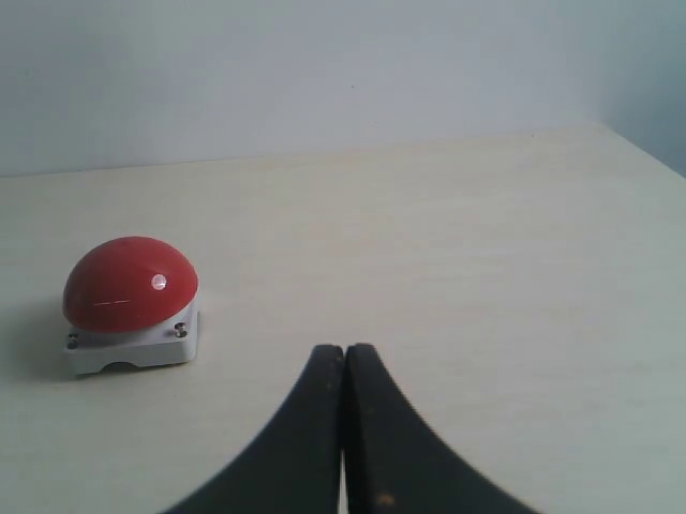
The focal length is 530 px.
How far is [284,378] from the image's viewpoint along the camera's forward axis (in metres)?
0.34

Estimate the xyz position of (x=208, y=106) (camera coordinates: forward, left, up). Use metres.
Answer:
(0.621, 0.156, 0.152)

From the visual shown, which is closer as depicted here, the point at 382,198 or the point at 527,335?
the point at 527,335

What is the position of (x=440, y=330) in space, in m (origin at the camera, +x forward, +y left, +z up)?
(0.373, -0.069, -0.067)

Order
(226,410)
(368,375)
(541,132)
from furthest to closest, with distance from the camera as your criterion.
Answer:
(541,132), (226,410), (368,375)

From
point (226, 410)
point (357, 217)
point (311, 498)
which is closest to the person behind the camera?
point (311, 498)

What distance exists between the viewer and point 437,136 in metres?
0.67

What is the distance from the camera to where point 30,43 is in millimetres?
562

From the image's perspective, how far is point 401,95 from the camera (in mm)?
634

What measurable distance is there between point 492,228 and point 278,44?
313mm

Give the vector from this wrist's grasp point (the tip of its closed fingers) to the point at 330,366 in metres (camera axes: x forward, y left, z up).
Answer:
(-0.017, 0.004, 0.008)

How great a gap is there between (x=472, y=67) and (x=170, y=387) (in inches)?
19.05

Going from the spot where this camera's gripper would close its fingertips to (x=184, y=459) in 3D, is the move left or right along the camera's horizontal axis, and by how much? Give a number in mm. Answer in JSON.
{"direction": "left", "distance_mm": 88}

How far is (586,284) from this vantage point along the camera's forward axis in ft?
1.34

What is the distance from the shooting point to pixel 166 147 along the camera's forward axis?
0.64 m

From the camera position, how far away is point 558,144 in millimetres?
634

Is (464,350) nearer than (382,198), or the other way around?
(464,350)

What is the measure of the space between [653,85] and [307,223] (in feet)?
1.57

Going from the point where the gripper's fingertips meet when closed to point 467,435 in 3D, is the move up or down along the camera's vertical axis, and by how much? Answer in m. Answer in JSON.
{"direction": "down", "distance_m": 0.079}

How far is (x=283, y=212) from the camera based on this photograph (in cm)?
53.2

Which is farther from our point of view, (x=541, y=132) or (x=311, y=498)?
(x=541, y=132)

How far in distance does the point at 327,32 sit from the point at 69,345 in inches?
16.44

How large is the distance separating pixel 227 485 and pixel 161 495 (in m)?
0.25

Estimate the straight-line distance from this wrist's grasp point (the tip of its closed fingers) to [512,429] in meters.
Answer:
0.22

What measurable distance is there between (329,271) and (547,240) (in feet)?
0.63

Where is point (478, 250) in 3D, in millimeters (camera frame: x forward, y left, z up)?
(455, -118, -12)

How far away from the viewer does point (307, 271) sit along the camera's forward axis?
1.447ft
